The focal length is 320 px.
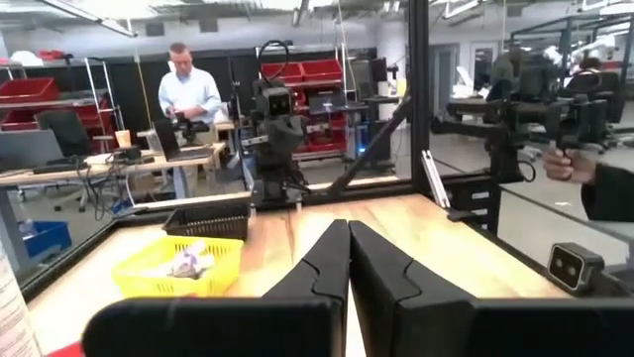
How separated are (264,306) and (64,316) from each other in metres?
0.54

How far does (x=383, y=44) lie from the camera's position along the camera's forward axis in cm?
429.8

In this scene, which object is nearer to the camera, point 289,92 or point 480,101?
point 289,92

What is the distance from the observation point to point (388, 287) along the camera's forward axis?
63mm

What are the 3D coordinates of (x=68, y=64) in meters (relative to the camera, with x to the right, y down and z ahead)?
(-3.035, -1.410, 3.837)

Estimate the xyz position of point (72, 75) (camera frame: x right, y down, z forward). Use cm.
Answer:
(-306.3, -131.1, 393.4)

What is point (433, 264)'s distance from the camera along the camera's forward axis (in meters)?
0.48

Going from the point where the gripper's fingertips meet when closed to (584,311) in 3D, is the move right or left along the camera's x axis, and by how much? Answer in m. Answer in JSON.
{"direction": "right", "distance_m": 0.019}

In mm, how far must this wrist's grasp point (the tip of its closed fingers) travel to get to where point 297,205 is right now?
648

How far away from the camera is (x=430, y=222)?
2.062ft

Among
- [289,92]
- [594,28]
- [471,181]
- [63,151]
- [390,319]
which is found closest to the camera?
[390,319]

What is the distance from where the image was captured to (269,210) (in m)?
0.76

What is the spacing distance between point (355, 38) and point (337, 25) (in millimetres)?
310

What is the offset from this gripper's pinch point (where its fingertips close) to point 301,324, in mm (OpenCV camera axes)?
(-12, -3, -74)

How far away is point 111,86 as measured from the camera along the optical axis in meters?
3.96

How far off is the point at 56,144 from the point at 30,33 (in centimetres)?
302.0

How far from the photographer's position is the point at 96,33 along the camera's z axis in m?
3.96

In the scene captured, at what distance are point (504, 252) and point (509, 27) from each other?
4.60 metres

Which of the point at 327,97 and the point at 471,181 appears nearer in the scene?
the point at 471,181

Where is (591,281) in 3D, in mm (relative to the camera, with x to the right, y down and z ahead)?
(324, 118, 378)

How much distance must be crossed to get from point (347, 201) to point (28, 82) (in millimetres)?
4773

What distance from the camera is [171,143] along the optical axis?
2.07 metres

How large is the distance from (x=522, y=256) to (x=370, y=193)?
0.37 m

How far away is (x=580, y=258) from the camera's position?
1.237 feet

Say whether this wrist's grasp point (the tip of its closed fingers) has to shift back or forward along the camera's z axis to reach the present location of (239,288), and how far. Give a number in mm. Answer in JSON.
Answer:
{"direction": "forward", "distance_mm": 348}

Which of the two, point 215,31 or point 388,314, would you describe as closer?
point 388,314

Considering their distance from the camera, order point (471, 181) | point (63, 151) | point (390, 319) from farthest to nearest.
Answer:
point (63, 151) > point (471, 181) > point (390, 319)
